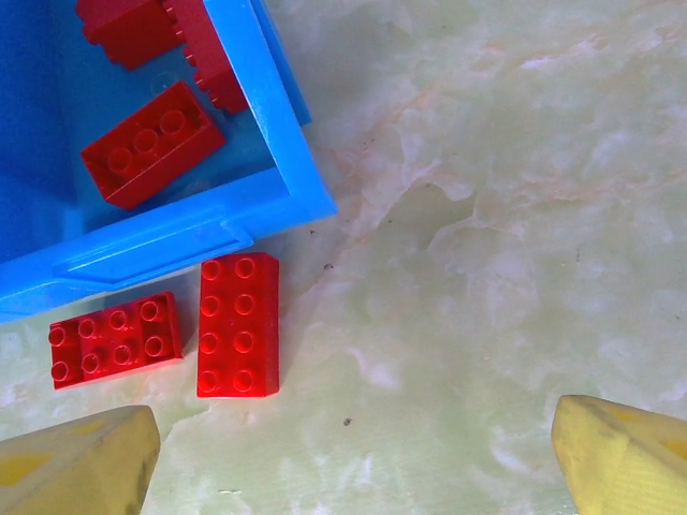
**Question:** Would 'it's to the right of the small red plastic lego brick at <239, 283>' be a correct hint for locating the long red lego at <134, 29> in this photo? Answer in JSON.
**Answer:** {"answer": "no"}

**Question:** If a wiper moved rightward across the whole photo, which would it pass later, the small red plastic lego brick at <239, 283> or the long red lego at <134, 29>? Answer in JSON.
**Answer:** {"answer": "the small red plastic lego brick"}

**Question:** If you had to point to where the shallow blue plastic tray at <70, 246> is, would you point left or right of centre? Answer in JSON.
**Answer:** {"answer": "left"}

